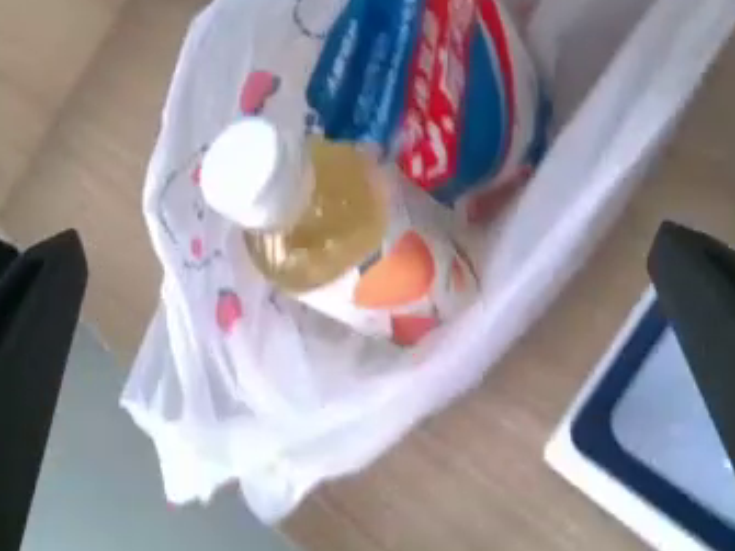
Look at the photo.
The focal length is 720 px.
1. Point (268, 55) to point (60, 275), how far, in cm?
24.8 cm
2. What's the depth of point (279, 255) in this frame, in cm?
30.7 cm
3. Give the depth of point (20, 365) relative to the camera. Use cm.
9.5 cm
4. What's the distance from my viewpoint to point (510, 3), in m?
0.363 m
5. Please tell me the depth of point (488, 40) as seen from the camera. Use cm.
35.1 cm
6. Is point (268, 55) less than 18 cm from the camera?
no
